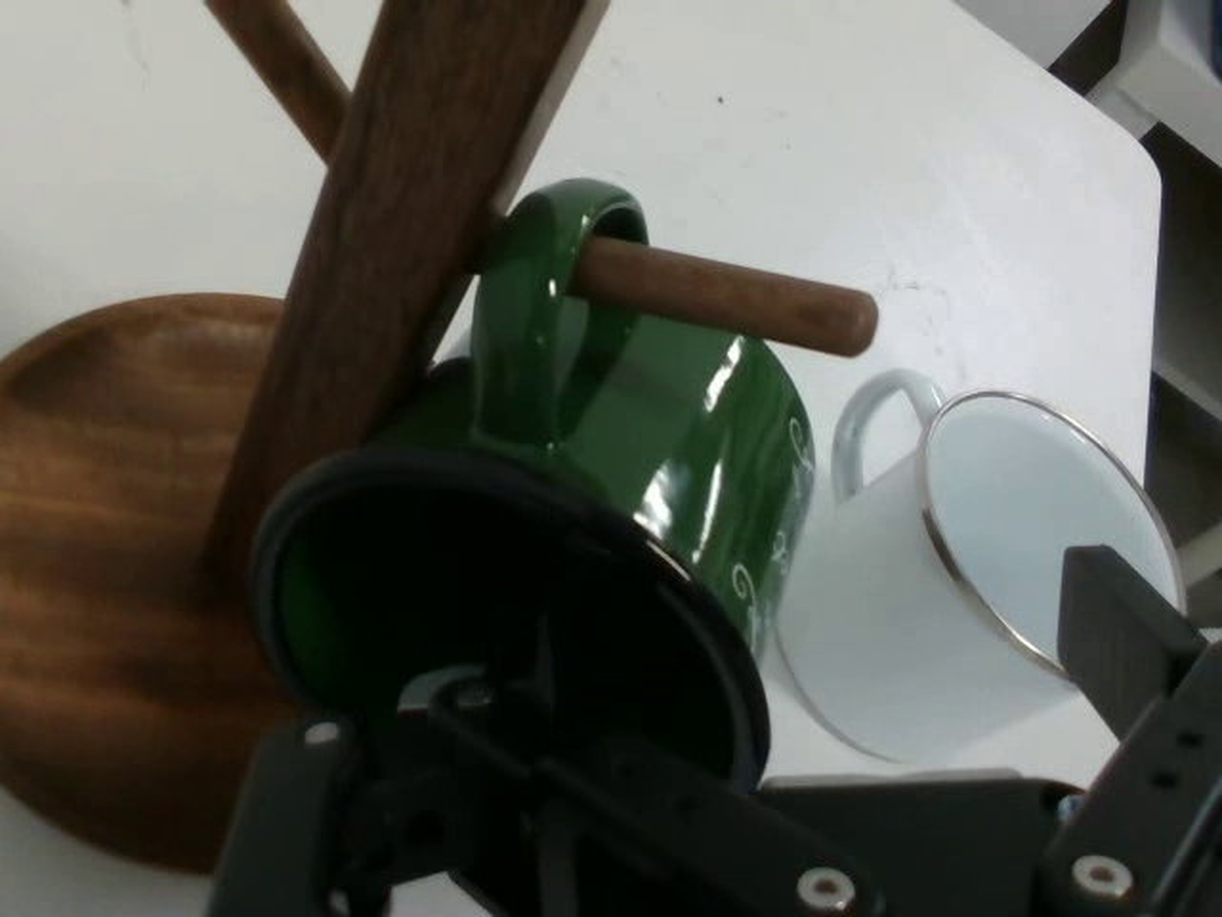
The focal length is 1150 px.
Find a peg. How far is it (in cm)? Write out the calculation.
Pixel: (734, 302)
Opposite edges: (579, 266), (875, 329)
Size in the image = √((875 − 579)² + (329 − 266)²) = 303 px
Physical size ≈ 4.3 cm
Distance from the camera = focal length × physical size / size in the image = 1150 × 4.3 / 303 = 16.3 cm
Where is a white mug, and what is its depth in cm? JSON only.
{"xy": [991, 556], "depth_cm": 34.5}
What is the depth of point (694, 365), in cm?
18.5
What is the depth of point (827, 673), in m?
0.326
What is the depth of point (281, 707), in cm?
26.1
